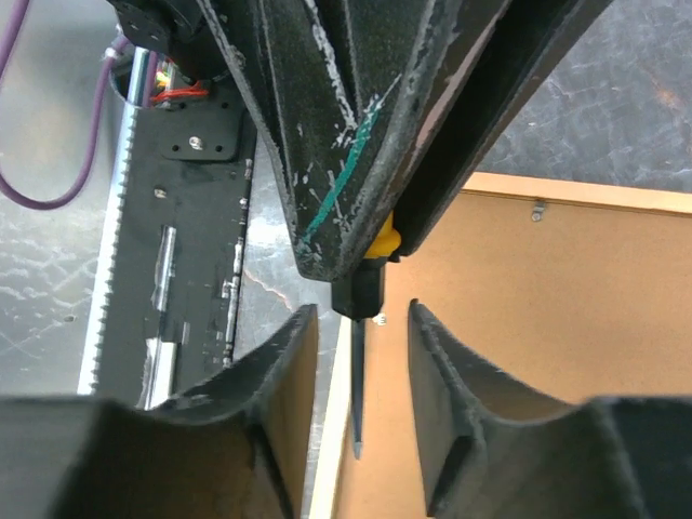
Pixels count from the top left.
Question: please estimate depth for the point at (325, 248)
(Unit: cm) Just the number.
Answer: 10.1

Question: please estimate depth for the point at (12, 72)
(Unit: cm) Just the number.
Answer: 46.7

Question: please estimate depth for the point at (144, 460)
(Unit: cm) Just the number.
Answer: 4.1

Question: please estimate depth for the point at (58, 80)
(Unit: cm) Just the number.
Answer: 45.6

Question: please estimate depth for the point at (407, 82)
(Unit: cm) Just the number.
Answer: 7.2

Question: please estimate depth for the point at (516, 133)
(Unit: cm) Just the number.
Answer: 37.0

